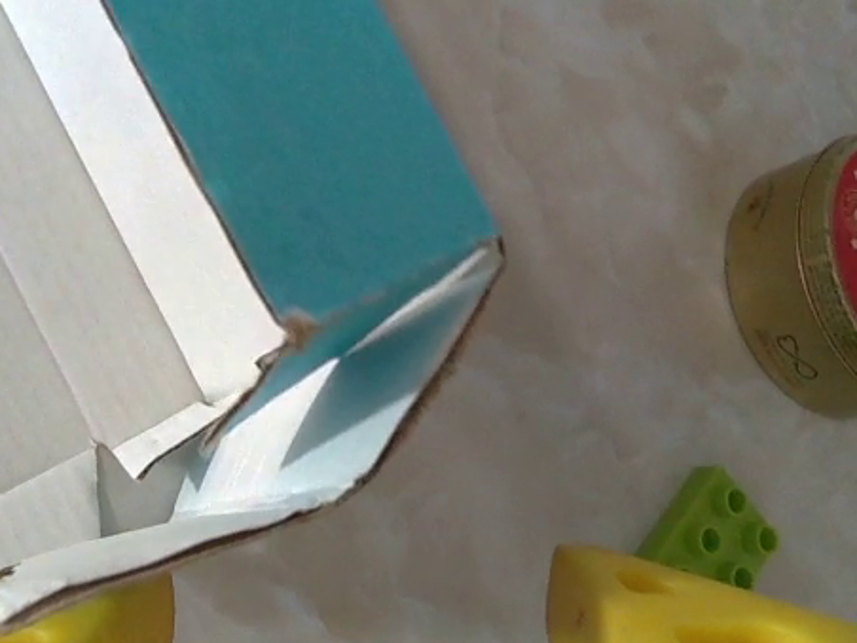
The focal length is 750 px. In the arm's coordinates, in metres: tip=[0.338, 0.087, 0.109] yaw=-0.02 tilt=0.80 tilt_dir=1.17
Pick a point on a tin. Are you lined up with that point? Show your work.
Tin: at (812, 315)
Going straight down, the gripper lands at: (212, 551)
Gap right in the image ≈ 0.181 m
Gap up in the image ≈ 0.069 m
Image right, in the arm's axes = (cos(yaw), sin(yaw)) = (cos(-0.02), sin(-0.02)) = (1.000, -0.020)
Image up, in the arm's axes = (-sin(yaw), cos(yaw)) = (0.020, 1.000)
Move = gap right · image right + gap up · image up = 0.181 · (1.000, -0.020) + 0.069 · (0.020, 1.000) = (0.182, 0.065) m
Target = tip + move = (0.338, 0.087) + (0.182, 0.065) = (0.520, 0.152) m
Distance to move = √(0.182² + 0.065²) = 0.193 m
Lined up (within 0.02 m)? 0.193 ≥ 0.02, so no
